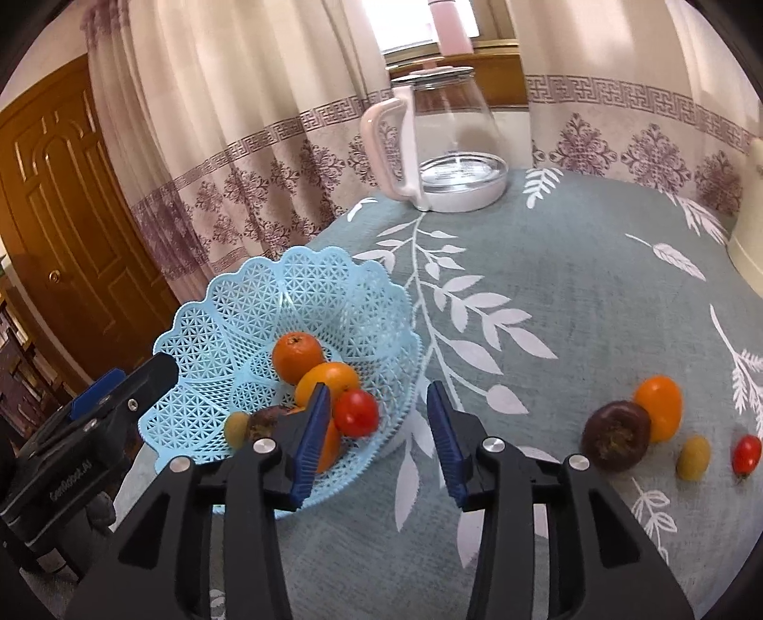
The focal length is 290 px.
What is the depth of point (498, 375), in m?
0.184
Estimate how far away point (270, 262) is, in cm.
25.3
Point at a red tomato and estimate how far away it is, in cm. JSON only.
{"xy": [355, 413], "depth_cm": 15.4}
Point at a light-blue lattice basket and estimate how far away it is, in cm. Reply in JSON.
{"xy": [248, 305], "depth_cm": 25.6}
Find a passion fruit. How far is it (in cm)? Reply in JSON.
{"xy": [615, 437], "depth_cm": 10.7}
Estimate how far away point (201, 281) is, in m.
1.265
